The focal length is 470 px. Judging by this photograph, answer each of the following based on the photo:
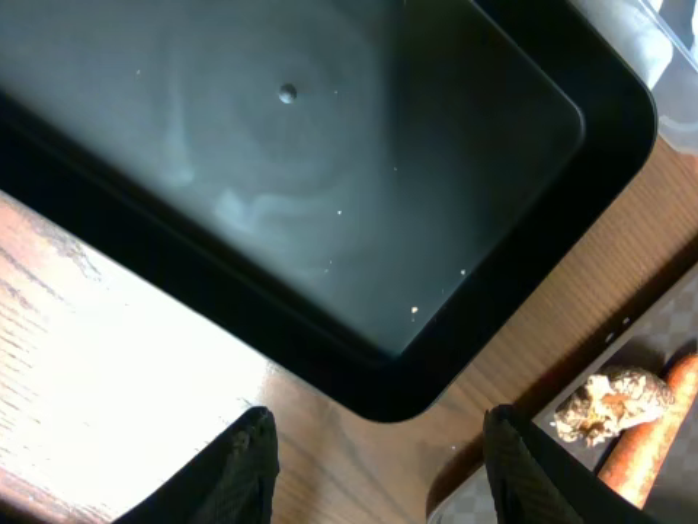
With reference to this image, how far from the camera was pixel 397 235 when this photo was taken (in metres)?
0.23

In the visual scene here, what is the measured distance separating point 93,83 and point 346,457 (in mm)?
229

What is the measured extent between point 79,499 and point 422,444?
0.20m

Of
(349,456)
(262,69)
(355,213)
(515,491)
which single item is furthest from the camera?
(349,456)

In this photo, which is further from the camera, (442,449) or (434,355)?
(442,449)

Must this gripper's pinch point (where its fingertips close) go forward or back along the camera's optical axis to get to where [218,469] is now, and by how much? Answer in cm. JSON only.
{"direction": "back", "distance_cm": 2.8}

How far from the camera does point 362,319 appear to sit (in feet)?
0.81

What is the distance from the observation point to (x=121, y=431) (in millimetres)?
262

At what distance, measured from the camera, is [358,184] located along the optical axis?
0.744 feet

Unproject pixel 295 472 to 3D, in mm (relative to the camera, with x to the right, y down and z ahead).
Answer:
(-30, 122, 276)

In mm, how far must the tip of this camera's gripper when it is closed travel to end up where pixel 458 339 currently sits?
140

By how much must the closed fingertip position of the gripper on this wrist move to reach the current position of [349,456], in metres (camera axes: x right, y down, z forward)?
(-0.005, 0.079, 0.180)

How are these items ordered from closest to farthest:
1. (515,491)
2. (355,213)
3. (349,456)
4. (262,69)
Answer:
(515,491) < (262,69) < (355,213) < (349,456)

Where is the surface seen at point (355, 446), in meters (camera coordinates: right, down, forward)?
(0.004, 0.106, 0.273)

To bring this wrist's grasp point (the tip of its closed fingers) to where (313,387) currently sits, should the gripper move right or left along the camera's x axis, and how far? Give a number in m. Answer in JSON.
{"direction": "left", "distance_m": 0.022}

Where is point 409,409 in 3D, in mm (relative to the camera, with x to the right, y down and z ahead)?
(29, 70, 223)

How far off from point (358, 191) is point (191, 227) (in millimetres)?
81

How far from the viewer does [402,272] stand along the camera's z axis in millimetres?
241

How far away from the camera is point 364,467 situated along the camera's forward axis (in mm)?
278

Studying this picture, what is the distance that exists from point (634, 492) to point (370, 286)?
7.83 inches

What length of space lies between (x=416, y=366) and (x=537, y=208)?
3.98 inches

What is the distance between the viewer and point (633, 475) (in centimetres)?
26.2

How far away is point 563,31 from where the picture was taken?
191mm

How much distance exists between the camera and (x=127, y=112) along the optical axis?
0.21m

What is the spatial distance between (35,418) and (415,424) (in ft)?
0.67

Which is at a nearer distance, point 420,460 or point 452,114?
point 452,114

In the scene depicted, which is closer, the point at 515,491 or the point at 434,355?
the point at 515,491
